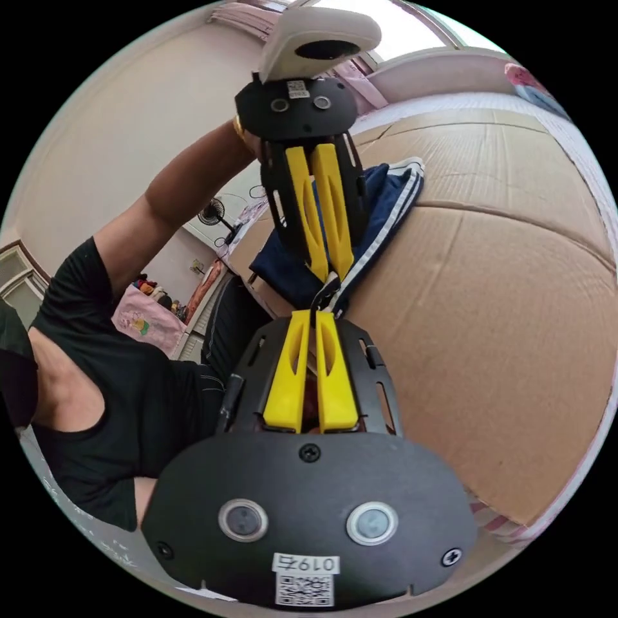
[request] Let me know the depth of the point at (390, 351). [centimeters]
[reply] 48.1 centimeters
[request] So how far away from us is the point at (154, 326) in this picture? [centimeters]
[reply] 330.3 centimeters
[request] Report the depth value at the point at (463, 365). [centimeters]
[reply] 33.0 centimeters
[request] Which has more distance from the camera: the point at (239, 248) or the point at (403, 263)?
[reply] the point at (239, 248)
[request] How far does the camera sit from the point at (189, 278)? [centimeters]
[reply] 448.7 centimeters
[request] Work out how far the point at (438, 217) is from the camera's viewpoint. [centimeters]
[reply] 51.1 centimeters
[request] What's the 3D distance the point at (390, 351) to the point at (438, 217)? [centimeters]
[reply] 54.2 centimeters
